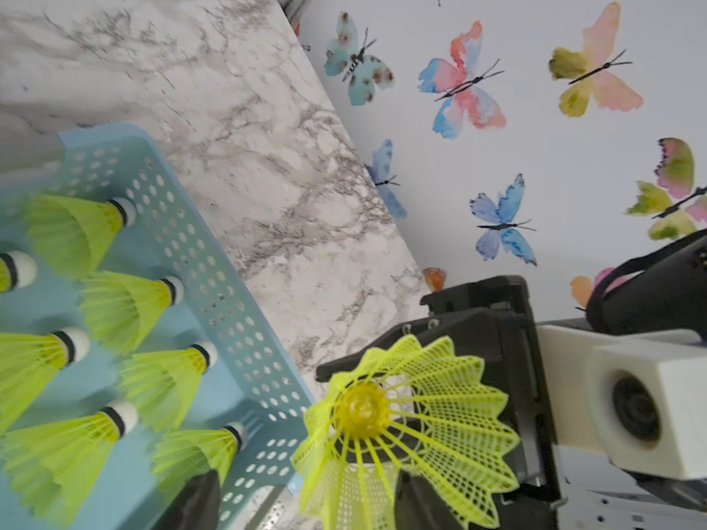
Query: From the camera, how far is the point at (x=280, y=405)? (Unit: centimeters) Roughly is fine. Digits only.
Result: 35
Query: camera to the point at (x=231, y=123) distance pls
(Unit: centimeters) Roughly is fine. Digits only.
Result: 48
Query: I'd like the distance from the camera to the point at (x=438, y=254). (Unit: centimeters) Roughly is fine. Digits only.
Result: 74
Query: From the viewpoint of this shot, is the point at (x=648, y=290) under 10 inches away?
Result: Yes
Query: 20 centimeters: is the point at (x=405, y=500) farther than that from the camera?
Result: No
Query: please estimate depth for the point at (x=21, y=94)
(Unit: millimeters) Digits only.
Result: 301
